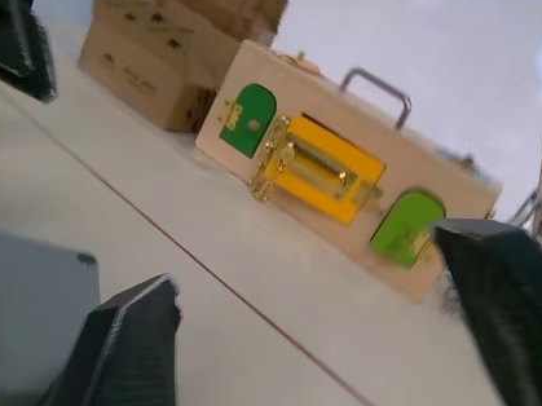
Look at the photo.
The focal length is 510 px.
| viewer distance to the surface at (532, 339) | 6.9 centimetres. |
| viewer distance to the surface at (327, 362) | 28.7 centimetres. |
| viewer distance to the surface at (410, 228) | 44.3 centimetres. |
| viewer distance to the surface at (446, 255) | 9.9 centimetres. |
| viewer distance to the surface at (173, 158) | 47.3 centimetres. |
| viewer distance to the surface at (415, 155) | 44.0 centimetres. |
